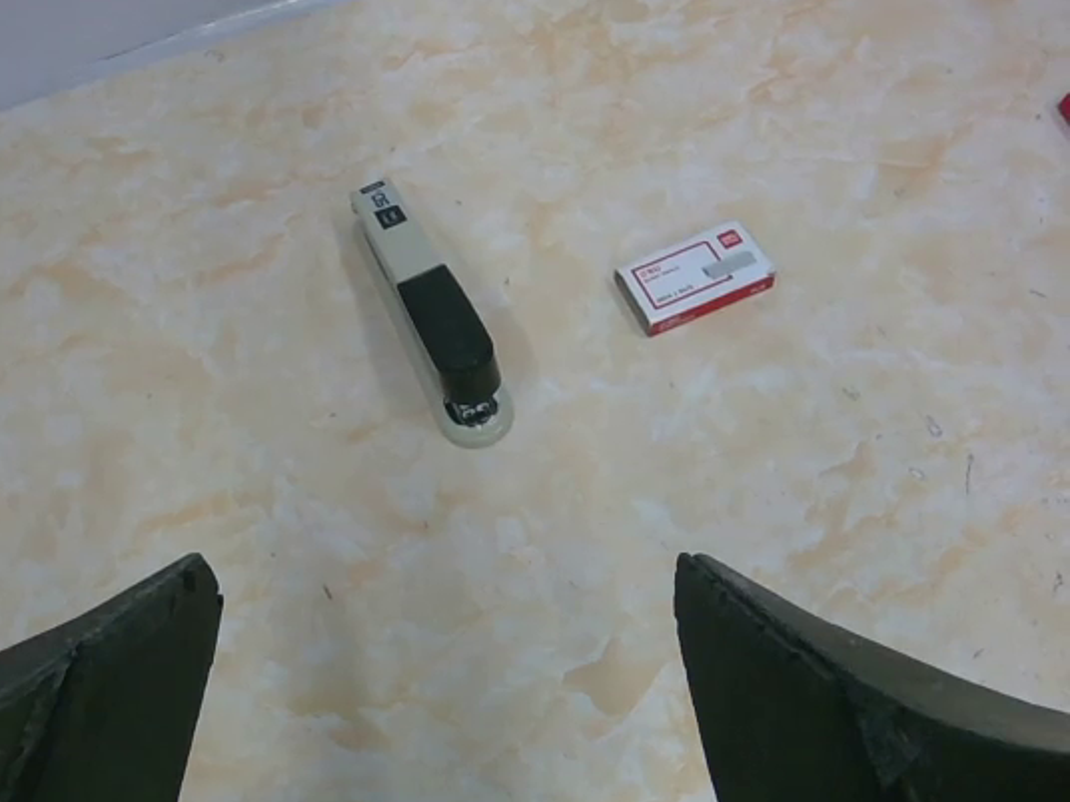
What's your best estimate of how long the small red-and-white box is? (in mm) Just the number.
71
